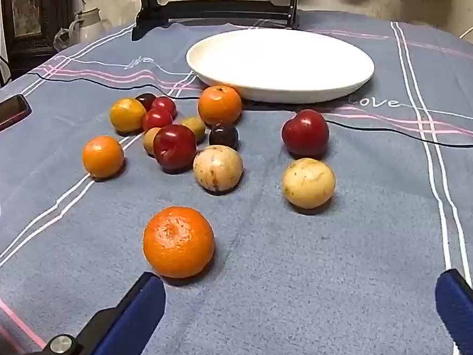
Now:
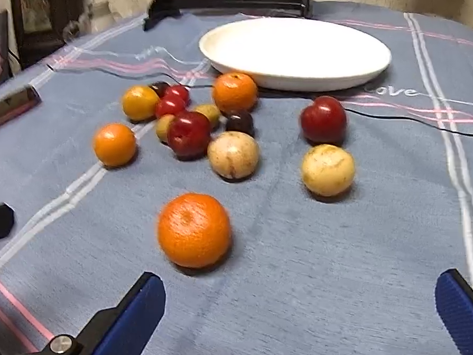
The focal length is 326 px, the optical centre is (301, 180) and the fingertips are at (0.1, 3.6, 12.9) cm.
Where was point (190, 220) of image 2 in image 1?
[175, 233]
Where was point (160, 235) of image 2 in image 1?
[146, 247]
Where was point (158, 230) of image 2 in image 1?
[144, 243]
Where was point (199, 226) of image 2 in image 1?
[183, 239]
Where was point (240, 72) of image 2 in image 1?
[225, 84]
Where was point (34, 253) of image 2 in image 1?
[26, 264]
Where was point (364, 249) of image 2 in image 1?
[344, 260]
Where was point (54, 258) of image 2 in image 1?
[45, 269]
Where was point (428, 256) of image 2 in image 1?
[406, 267]
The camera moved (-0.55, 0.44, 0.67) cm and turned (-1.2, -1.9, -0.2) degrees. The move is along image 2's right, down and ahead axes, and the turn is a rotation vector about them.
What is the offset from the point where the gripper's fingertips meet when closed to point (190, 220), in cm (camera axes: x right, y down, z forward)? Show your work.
In image 1: (175, 233)
Lens distortion: small
Corrected for the turn = (175, 233) rotated by (1.2, 1.9, 0.2) degrees = (187, 225)
Parallax in y = 225 - 220 = 5 px, too small to triangulate
Depth ≈ 17.1 cm
Right of the camera ≈ -6.1 cm
Down from the camera ≈ 2.2 cm
Offset = (right, down, depth) - fingertips = (-6.1, 2.2, 17.1) - (0.1, 3.6, 12.9) = (-6.2, -1.4, 4.2) cm
Between the fingers? no
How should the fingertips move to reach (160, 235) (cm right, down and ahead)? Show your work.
In image 1: (146, 247)
Lens distortion: too large to triangulate
Depth ≈ 17.2 cm
Right of the camera ≈ -8.1 cm
Down from the camera ≈ 3.1 cm
Offset = (right, down, depth) - fingertips = (-8.1, 3.1, 17.2) - (0.1, 3.6, 12.9) = (-8.2, -0.5, 4.3) cm
Between the fingers? no
